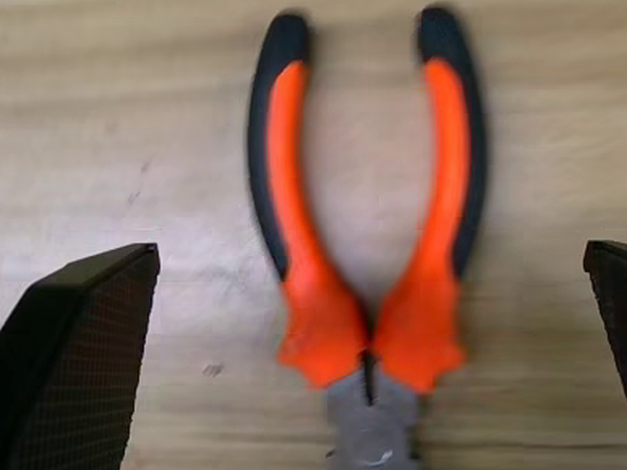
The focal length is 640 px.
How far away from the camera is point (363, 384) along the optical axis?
147 millimetres

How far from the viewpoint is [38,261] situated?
0.174m

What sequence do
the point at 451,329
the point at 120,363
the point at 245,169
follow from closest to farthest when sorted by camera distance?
1. the point at 120,363
2. the point at 451,329
3. the point at 245,169

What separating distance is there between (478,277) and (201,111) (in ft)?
0.278

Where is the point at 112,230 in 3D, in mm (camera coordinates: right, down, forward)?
(-55, -1, 172)

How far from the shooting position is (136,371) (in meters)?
0.094

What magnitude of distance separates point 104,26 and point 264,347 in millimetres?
100

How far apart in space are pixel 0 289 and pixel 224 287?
64 mm

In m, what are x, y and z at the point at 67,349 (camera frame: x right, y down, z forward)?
(-0.026, 0.012, 0.068)

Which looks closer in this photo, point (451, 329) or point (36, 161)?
point (451, 329)

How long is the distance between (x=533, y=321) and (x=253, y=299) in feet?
0.229

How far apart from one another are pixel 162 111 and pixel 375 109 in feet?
0.190

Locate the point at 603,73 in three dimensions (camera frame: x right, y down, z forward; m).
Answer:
(0.073, -0.041, 0.158)

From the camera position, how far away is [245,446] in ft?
0.535

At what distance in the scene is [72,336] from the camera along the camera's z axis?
69 mm

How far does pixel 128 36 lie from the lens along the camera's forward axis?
0.176 meters

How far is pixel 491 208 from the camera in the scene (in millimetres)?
159

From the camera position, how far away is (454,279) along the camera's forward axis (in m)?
0.147

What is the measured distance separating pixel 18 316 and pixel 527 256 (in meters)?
0.121

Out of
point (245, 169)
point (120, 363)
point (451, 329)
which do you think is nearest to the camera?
point (120, 363)

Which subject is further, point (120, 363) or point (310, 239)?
point (310, 239)

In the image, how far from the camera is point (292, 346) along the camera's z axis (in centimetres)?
14.8

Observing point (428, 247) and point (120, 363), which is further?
point (428, 247)
